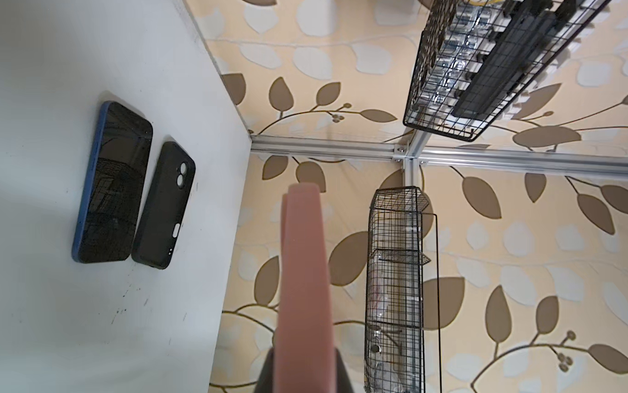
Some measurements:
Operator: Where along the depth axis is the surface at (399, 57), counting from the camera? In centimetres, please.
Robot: 52.2
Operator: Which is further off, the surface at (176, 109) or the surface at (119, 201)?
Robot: surface at (176, 109)
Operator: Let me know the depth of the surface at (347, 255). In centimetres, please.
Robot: 74.6
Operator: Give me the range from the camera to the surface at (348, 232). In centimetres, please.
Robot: 76.3
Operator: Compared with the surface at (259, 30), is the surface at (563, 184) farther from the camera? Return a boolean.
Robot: true
